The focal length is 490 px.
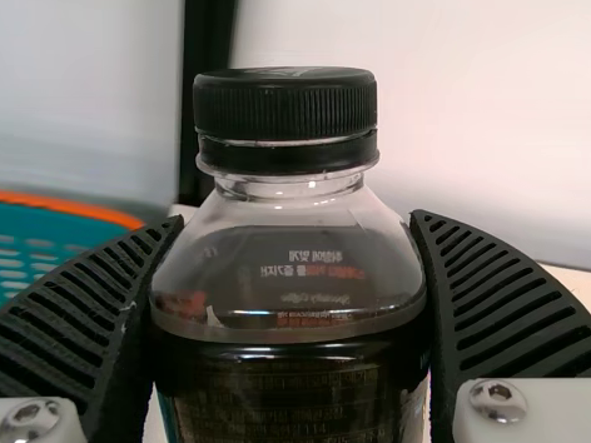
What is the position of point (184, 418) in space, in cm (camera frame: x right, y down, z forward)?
(-2.1, 3.8, 9.5)

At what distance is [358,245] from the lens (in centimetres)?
9.6

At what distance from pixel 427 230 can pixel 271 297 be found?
4.7 cm

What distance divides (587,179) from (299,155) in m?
0.537

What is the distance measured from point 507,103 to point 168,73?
31.4 cm

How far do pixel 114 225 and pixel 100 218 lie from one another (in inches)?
0.53

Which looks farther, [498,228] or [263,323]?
[498,228]

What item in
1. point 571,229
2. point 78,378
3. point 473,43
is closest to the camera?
point 78,378

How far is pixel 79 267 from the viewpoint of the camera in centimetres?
10.8

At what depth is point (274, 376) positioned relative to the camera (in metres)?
0.084

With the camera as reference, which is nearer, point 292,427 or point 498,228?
point 292,427

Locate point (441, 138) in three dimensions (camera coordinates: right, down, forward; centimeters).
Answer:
(14.8, -8.4, 48.5)

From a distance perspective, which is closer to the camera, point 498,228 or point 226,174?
point 226,174

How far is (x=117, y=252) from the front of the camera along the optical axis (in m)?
0.113

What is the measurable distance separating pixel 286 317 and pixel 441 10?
0.378m

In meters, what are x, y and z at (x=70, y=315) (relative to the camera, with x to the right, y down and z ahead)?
(-0.042, 0.018, 0.094)

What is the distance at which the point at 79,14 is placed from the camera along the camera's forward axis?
39.9cm

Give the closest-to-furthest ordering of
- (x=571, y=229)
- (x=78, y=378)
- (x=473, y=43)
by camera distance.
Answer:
(x=78, y=378) < (x=473, y=43) < (x=571, y=229)

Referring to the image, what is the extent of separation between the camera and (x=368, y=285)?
9.0 cm

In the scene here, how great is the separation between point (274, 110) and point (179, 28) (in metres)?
0.322

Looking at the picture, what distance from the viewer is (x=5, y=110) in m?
0.481

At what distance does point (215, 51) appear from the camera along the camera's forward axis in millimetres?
382

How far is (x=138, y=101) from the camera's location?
461 millimetres
